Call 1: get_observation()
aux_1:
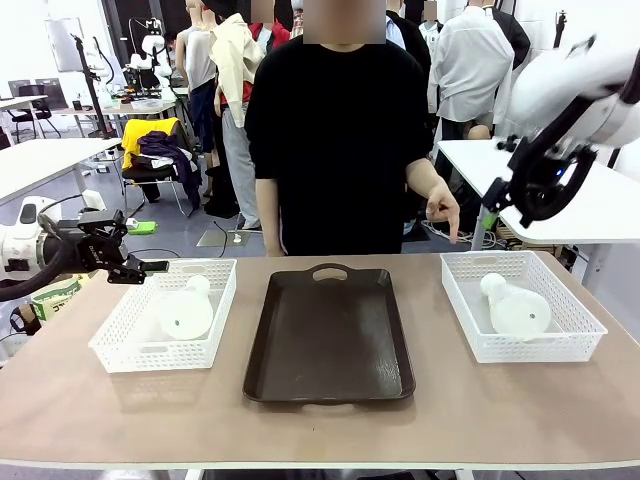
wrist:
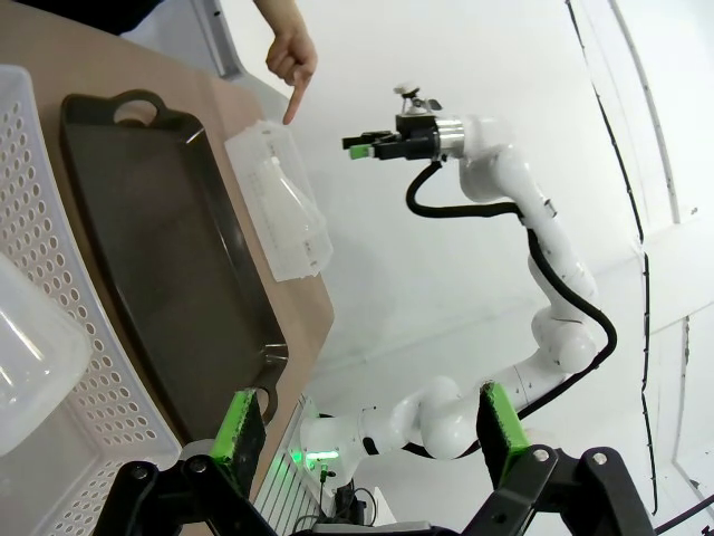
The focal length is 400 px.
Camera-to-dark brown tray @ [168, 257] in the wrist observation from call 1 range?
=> 0.41 m
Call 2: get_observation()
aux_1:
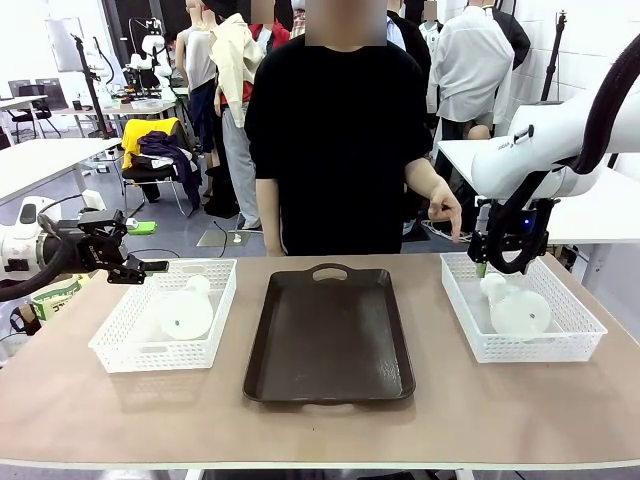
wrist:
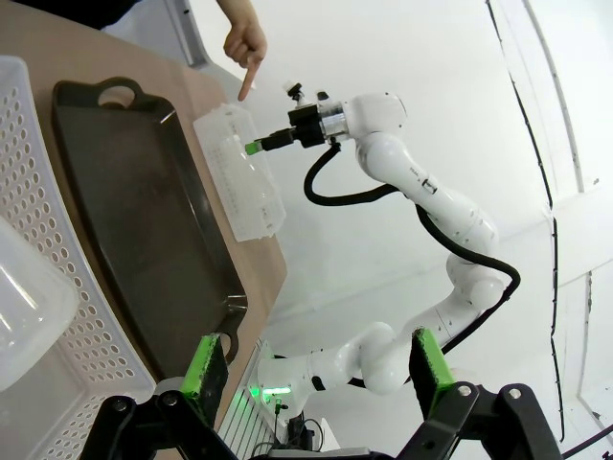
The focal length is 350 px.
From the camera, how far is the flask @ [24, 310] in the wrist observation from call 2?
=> 0.14 m
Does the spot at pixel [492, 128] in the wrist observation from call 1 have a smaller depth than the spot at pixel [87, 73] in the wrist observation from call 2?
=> no
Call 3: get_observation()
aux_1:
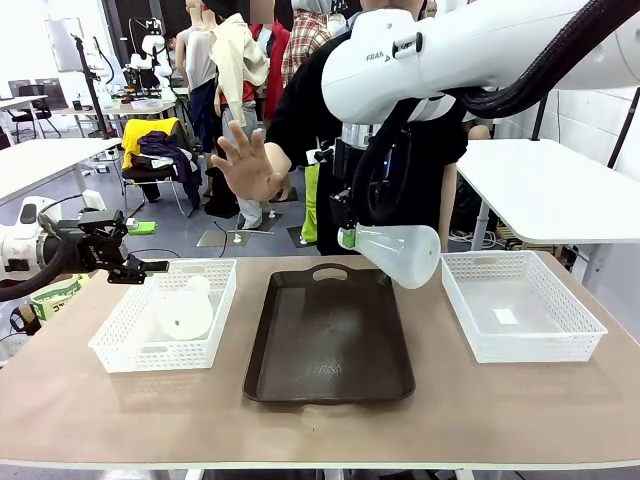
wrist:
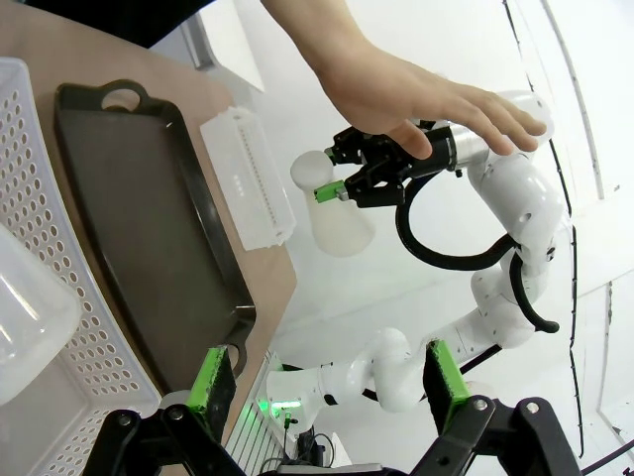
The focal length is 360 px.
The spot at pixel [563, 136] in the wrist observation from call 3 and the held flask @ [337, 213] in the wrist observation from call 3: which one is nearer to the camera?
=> the held flask @ [337, 213] in the wrist observation from call 3
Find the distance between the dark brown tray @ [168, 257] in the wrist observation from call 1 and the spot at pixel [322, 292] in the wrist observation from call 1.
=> 0.56 m
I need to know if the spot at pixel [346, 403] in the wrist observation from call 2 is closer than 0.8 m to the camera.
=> no
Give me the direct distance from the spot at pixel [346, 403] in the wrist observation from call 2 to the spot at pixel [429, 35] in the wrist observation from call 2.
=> 1.83 m
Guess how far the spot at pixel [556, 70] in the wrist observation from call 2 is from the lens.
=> 1.15 m
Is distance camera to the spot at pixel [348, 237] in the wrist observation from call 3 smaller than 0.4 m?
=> no
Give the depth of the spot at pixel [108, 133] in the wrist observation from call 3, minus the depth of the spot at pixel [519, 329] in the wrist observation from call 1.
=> -1.17 m
